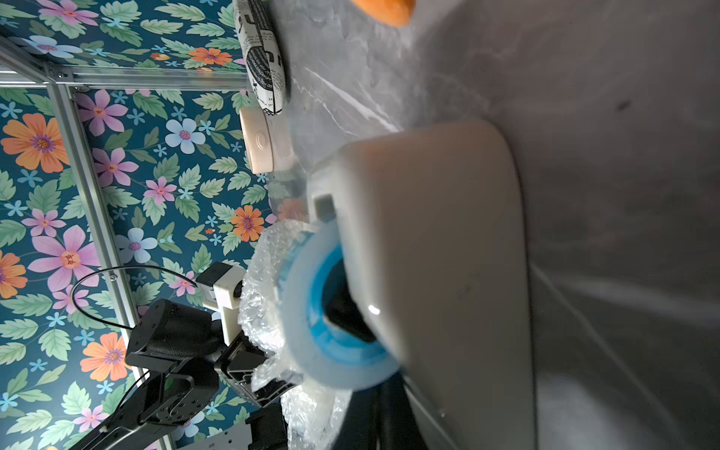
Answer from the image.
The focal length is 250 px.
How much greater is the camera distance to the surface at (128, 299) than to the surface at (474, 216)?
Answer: The gap is 59.0 cm.
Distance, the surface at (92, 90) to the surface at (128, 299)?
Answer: Just about 49.2 cm.
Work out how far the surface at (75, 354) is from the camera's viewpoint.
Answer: Around 61.9 cm.
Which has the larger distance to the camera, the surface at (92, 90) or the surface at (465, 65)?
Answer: That would be the surface at (92, 90).
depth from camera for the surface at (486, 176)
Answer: It's roughly 6.8 cm from the lens.
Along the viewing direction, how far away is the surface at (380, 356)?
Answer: It's roughly 7.4 cm from the lens.
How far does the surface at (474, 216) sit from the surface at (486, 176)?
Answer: Close to 1.1 cm.
